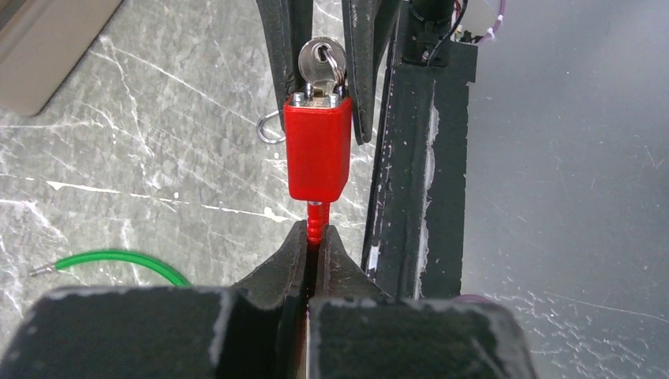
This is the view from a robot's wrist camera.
If the photo were a map with north at the top, would the red lock near 316,125 be south of the silver key near 321,58?
(A) no
(B) yes

B

Taking image rows numbered from the top, is the row of the silver key near 321,58 minus the row of the red lock near 316,125 negative or positive?
(A) negative
(B) positive

A

